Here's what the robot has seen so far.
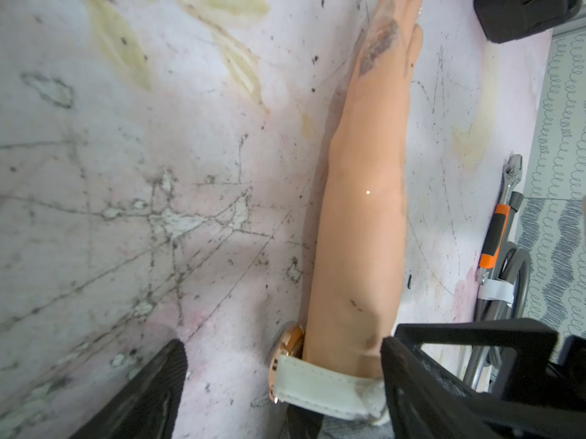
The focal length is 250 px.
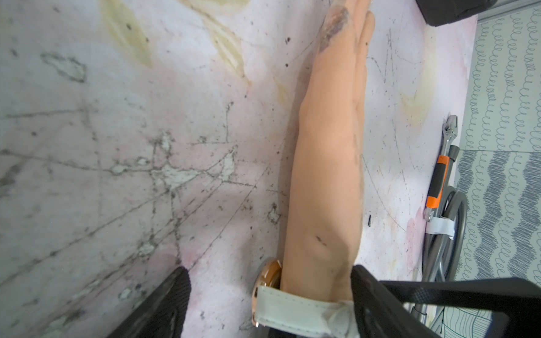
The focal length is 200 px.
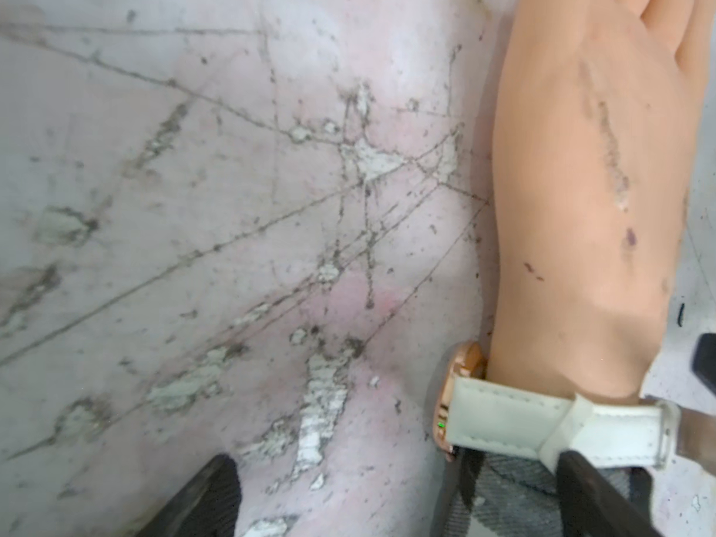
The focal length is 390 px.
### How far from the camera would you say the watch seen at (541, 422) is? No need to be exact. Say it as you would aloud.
One hundred four millimetres

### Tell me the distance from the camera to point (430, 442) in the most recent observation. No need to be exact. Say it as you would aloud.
One hundred thirty millimetres

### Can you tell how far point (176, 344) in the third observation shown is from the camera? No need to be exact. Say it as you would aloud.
Ninety-two millimetres

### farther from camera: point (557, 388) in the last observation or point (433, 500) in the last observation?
Point (433, 500) in the last observation

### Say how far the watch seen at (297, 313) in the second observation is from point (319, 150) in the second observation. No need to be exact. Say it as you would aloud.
Seventy-seven millimetres

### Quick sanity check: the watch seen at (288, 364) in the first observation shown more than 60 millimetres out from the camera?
Yes

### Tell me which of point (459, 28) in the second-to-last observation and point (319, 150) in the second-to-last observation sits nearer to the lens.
Point (319, 150) in the second-to-last observation

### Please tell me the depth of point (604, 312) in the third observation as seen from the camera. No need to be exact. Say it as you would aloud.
One hundred three millimetres

